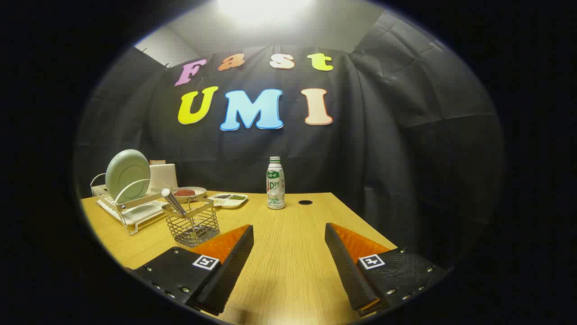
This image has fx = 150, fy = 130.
1. Compared with the surface at (225, 151), is the surface at (280, 218) closer to the camera?
A) Yes
B) No
A) Yes
2. Give me the range from the camera to the surface at (349, 67).
A) 142.8 centimeters
B) 264.4 centimeters
C) 77.1 centimeters
C) 77.1 centimeters
3. How much distance separates the camera from the surface at (169, 156)?
A) 21.7 centimeters
B) 47.7 centimeters
C) 32.2 centimeters
D) 70.8 centimeters
D) 70.8 centimeters
4. Is the camera closer to the surface at (265, 141) than to the surface at (297, 205)?
A) No
B) Yes
A) No
5. Camera distance of the surface at (344, 154)?
A) 44.2 centimeters
B) 24.6 centimeters
C) 79.4 centimeters
D) 142.6 centimeters
C) 79.4 centimeters
6. Tell me the distance between the surface at (344, 154) and the surface at (297, 205).
A) 64.3 centimeters
B) 31.6 centimeters
C) 45.1 centimeters
D) 22.1 centimeters
C) 45.1 centimeters
7. Q: distance between the surface at (280, 218) and the surface at (265, 141)?
A) 18.6 centimeters
B) 82.5 centimeters
C) 30.6 centimeters
D) 50.3 centimeters
D) 50.3 centimeters
